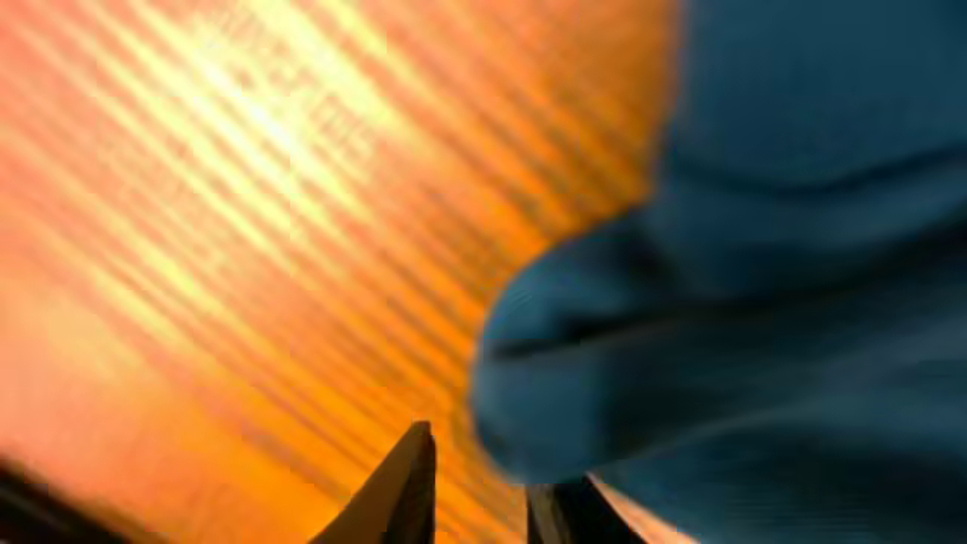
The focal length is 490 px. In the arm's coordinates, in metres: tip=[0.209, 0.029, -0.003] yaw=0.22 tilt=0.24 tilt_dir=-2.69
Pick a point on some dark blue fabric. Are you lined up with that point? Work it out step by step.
Dark blue fabric: at (722, 357)
Where the gripper would land: (488, 420)
Offset right in the picture ≈ 0.040 m
Offset up in the picture ≈ 0.026 m
Picture right, in the arm's axes = (cos(yaw), sin(yaw)) = (cos(0.22), sin(0.22)) = (0.976, 0.218)
Picture up, in the arm's axes = (-sin(yaw), cos(yaw)) = (-0.218, 0.976)
Move = offset right × picture right + offset up × picture up = 0.040 × (0.976, 0.218) + 0.026 × (-0.218, 0.976) = (0.033, 0.034) m
Goal = tip + move = (0.209, 0.029) + (0.033, 0.034) = (0.242, 0.063) m
Length of the move = √(0.033² + 0.034²) = 0.047 m
Lined up (within 0.02 m)? 0.047 ≥ 0.02, so no
